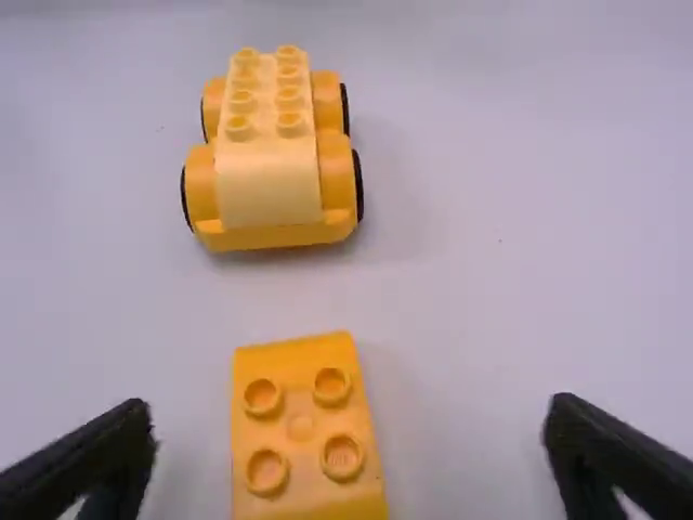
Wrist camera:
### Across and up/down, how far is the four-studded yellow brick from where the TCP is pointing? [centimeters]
0.9 cm left and 0.2 cm down

